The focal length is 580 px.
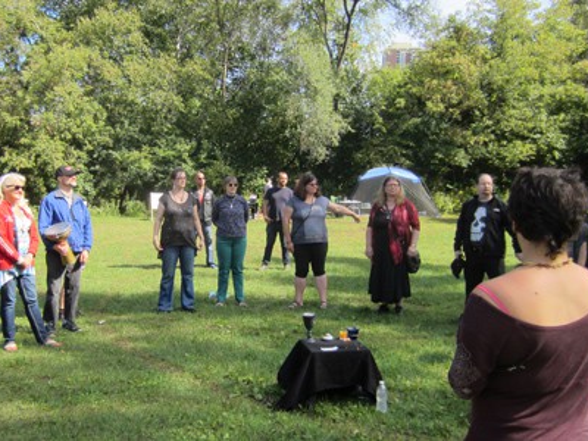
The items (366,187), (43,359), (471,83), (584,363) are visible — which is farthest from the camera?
(471,83)

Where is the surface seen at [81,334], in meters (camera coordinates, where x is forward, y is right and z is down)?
(6.48, -2.46, 1.32)

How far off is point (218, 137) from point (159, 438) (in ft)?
92.9

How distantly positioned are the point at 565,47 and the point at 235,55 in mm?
17247

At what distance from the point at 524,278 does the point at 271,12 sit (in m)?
30.1

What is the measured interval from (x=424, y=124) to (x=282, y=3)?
9.51m

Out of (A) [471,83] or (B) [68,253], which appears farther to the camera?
(A) [471,83]

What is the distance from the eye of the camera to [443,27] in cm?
2965

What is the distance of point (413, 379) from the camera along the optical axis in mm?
5186

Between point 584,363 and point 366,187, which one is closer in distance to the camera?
point 584,363

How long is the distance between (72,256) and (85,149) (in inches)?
943

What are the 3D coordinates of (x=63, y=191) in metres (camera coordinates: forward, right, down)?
(6.32, -2.60, -0.32)

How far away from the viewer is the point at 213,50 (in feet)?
105

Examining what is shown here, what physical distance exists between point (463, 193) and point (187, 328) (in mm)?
25699

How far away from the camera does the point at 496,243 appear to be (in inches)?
267

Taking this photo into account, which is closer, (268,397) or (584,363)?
(584,363)

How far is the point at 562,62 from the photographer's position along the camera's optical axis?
3166 cm

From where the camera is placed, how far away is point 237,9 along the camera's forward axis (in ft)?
100

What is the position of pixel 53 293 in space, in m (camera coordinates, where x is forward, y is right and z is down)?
(6.08, -2.62, 0.79)

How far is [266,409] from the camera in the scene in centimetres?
447

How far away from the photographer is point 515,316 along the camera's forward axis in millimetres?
1816

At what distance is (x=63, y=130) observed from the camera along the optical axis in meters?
27.2

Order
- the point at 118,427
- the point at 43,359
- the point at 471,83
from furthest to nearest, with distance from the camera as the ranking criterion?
the point at 471,83 > the point at 43,359 > the point at 118,427
